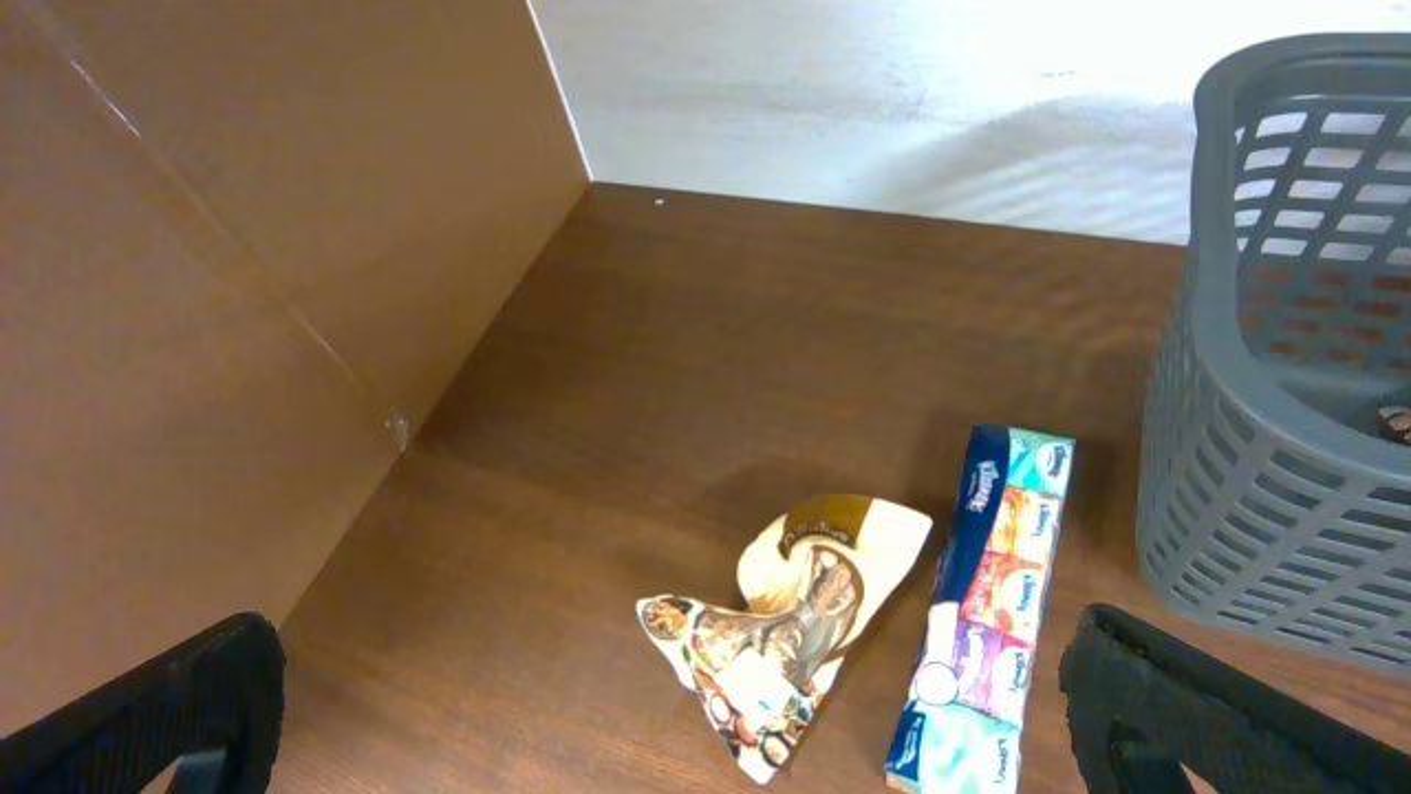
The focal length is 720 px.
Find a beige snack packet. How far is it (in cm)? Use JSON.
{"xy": [825, 563], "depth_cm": 51.8}
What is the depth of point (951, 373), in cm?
65.0
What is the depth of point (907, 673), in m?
0.508
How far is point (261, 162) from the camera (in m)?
0.521
